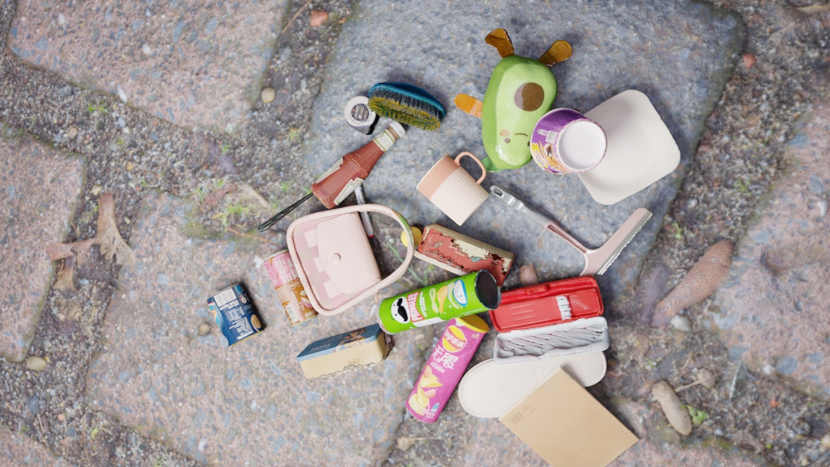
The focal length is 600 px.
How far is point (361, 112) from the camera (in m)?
1.111
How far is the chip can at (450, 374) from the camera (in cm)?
110.0
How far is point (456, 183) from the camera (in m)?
1.032
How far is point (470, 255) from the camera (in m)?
1.035
